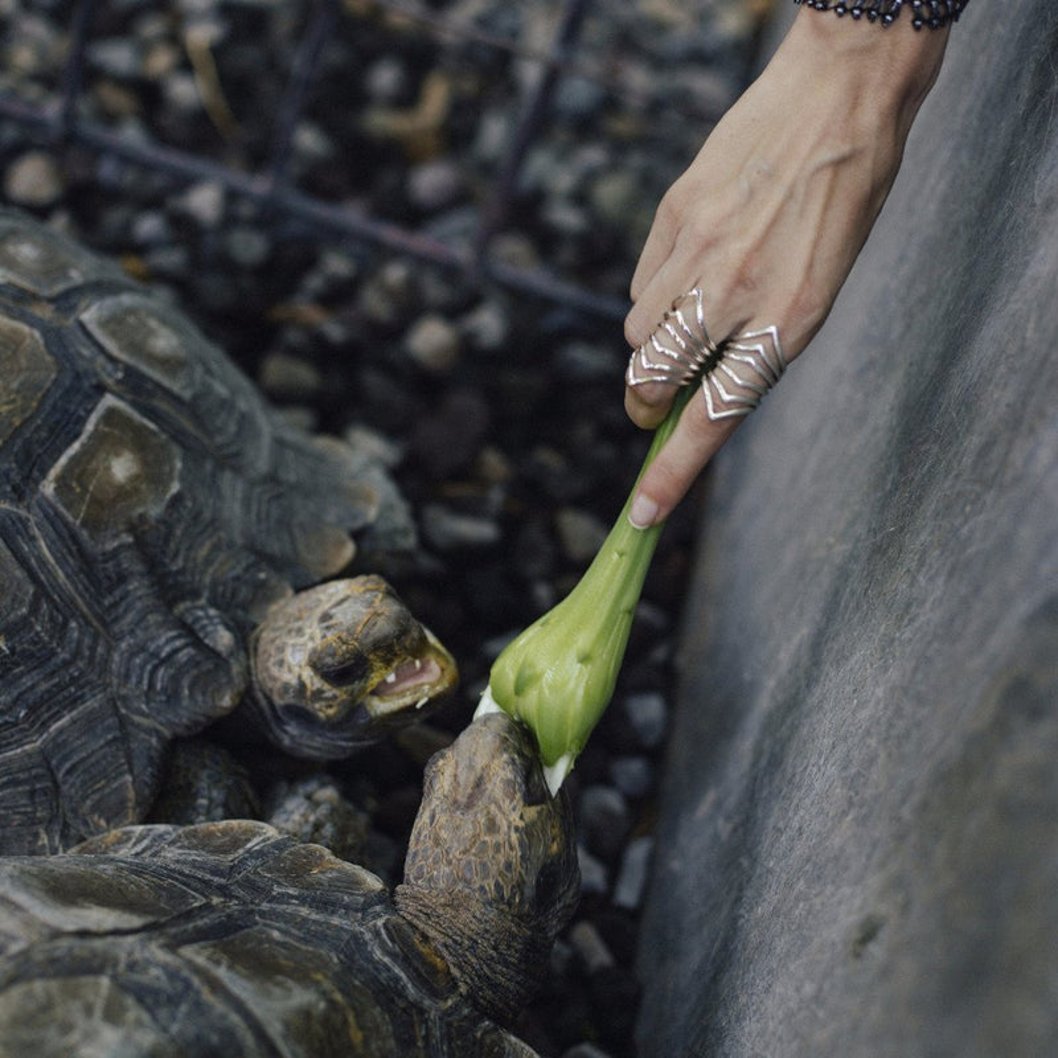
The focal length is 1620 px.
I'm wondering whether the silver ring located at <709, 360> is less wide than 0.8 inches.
no

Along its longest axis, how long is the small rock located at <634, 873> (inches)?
~1.3 inches

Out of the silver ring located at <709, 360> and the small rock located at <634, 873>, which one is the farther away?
the small rock

